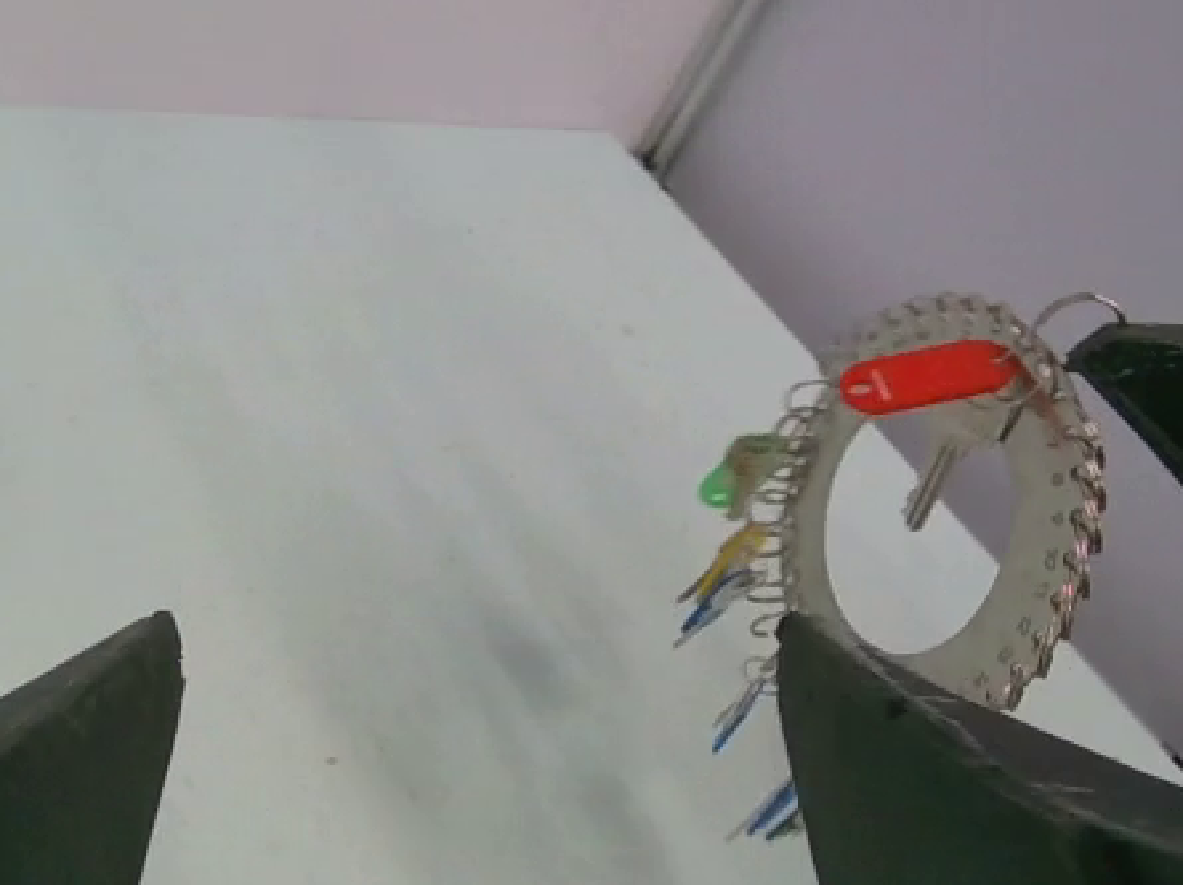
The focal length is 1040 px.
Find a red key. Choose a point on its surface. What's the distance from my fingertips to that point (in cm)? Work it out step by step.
Where the fingertips would meet: at (474, 642), depth ~ 14.9 cm
Red key: at (961, 370), depth ~ 29.6 cm
Ahead = object depth - fingertip depth = 29.6 - 14.9 = 14.7 cm
Right of the fingertips ~ 13.7 cm
Down from the fingertips ~ -6.0 cm
Straight-line distance = sqrt(ahead**2 + right**2 + down**2) = sqrt(14.7**2 + 13.7**2 + (-6.0)**2) = 21.0 cm
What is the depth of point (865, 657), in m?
0.123
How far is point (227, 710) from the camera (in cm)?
42.4
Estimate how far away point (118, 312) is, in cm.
54.5
